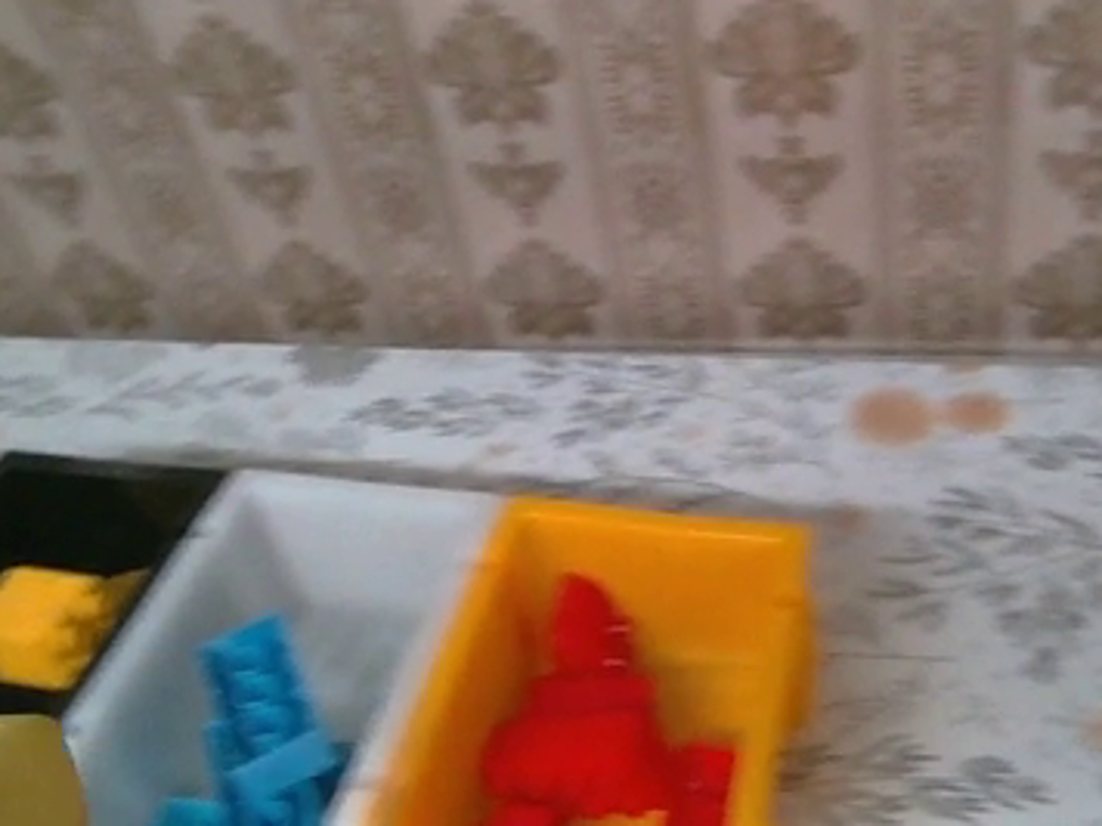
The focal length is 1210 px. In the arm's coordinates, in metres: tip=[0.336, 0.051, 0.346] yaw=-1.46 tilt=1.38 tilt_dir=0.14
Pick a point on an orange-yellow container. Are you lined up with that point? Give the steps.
Orange-yellow container: at (707, 592)
Spot straight below the gripper: below the image
Error right in the image ≈ -0.021 m
Error up in the image ≈ 0.252 m
Image right, in the arm's axes = (cos(yaw), sin(yaw)) = (cos(-1.46), sin(-1.46)) = (0.111, -0.994)
Image up, in the arm's axes = (-sin(yaw), cos(yaw)) = (0.994, 0.111)
Move = error right × image right + error up × image up = -0.021 × (0.111, -0.994) + 0.252 × (0.994, 0.111) = (0.248, 0.049) m
Target = tip + move = (0.336, 0.051) + (0.248, 0.049) = (0.584, 0.100) m
Length of the move = √(0.248² + 0.049²) = 0.253 m
Lined up (within 0.02 m)? 0.253 ≥ 0.02, so no
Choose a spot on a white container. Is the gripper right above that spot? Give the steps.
White container: at (363, 561)
Spot straight below the gripper: below the image
Error right in the image ≈ -0.164 m
Error up in the image ≈ 0.288 m
Image right, in the arm's axes = (cos(yaw), sin(yaw)) = (cos(-1.46), sin(-1.46)) = (0.111, -0.994)
Image up, in the arm's axes = (-sin(yaw), cos(yaw)) = (0.994, 0.111)
Move = error right × image right + error up × image up = -0.164 × (0.111, -0.994) + 0.288 × (0.994, 0.111) = (0.268, 0.195) m
Target = tip + move = (0.336, 0.051) + (0.268, 0.195) = (0.604, 0.246) m
Length of the move = √(0.268² + 0.195²) = 0.331 m
Lined up (within 0.02 m)? 0.331 ≥ 0.02, so no
